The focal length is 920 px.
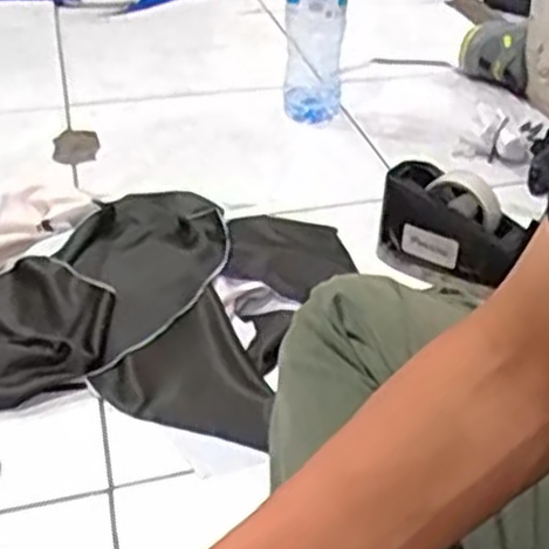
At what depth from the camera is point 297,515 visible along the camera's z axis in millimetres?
460

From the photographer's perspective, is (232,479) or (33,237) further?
(33,237)

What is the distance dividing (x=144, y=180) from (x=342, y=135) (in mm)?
298

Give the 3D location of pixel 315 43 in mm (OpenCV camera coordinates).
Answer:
(57, -320, 1266)

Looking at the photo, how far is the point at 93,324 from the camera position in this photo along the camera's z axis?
0.836 meters

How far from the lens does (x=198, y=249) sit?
2.979 ft

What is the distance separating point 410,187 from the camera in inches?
37.47

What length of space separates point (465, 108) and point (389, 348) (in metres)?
0.764

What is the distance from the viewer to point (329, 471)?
1.513 ft

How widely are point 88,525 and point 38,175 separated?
573 millimetres

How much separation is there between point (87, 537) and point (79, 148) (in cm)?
65.9

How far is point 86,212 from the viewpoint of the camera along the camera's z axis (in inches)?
38.33

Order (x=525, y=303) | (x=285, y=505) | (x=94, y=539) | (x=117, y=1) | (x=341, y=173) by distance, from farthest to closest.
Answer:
(x=117, y=1), (x=341, y=173), (x=94, y=539), (x=285, y=505), (x=525, y=303)

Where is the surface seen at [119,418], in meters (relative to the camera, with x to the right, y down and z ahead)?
(-0.130, 0.122, 0.795)

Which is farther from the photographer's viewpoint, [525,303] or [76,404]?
[76,404]

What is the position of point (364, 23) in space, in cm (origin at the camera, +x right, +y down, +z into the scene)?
(18.9, -52.6, 190.5)

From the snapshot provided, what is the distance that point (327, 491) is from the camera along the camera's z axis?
45.8 centimetres

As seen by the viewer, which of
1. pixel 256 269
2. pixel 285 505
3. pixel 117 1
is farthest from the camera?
pixel 117 1

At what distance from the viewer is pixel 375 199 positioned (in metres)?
1.097

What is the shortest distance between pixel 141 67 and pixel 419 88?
0.444 meters

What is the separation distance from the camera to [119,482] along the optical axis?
74.2 centimetres

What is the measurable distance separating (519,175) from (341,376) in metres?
0.613

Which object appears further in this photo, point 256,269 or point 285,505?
point 256,269
